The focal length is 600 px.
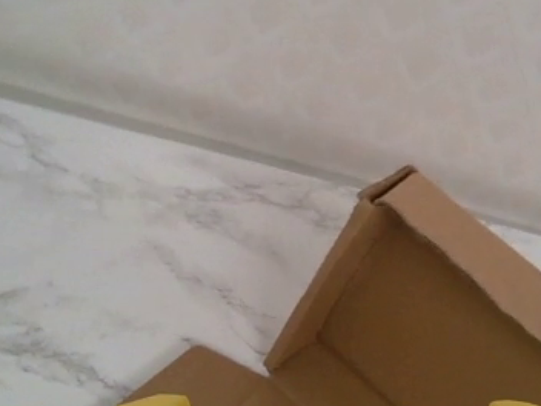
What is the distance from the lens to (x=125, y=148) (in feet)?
1.659

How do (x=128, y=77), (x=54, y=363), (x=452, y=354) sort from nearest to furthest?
(x=452, y=354) < (x=54, y=363) < (x=128, y=77)

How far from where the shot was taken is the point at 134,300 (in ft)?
1.354

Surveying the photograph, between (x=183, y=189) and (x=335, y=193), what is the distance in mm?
133

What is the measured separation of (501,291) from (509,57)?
0.252 meters

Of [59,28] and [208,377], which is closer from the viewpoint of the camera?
[208,377]

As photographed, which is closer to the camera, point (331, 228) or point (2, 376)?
point (2, 376)

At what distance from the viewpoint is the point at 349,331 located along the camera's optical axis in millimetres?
401

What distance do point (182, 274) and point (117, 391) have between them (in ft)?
0.319

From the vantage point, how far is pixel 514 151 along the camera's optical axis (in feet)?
1.731

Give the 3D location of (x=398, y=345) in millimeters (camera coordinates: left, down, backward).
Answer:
(-82, 91, -374)

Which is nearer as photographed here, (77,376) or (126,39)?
(77,376)

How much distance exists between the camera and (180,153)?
1.696 feet

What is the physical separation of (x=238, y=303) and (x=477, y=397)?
17.5 centimetres

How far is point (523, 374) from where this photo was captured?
31.3 centimetres

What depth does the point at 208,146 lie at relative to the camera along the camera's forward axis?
1.754ft

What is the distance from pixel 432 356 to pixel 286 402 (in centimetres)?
10.1

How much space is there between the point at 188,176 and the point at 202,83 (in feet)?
0.263

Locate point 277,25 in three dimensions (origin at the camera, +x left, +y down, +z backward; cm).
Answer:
(-0.6, -13.4, -46.9)

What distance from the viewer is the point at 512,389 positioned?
0.323 m

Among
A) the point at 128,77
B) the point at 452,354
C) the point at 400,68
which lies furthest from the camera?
the point at 128,77

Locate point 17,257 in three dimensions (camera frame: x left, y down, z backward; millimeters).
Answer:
(166, 37, -415)

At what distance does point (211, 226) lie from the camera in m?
0.472
